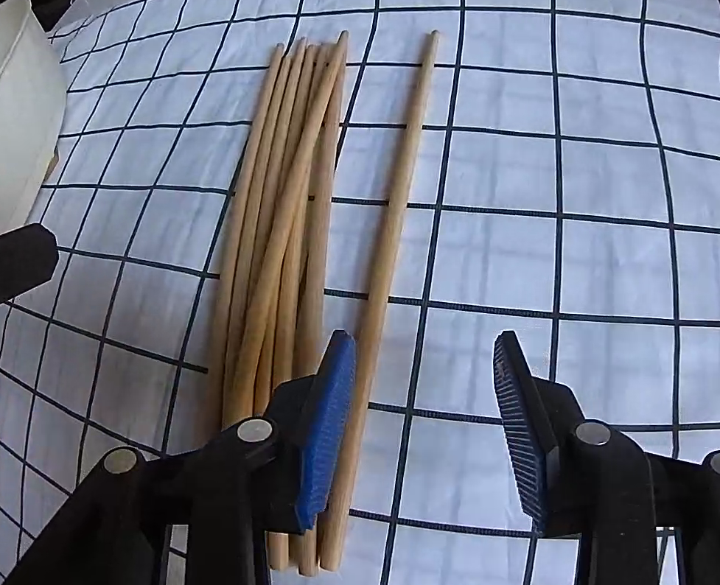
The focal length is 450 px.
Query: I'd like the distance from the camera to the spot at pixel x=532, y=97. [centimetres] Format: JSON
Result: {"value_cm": 18.0}
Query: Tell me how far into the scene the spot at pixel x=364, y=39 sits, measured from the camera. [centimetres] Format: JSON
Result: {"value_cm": 21.1}
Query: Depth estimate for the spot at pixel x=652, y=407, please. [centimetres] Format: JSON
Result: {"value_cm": 13.0}
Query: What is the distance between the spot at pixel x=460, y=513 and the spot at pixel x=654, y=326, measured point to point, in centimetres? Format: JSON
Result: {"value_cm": 9.5}
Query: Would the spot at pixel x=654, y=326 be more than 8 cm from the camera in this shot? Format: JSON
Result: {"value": true}
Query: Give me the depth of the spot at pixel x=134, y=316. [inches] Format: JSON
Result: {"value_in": 7.4}
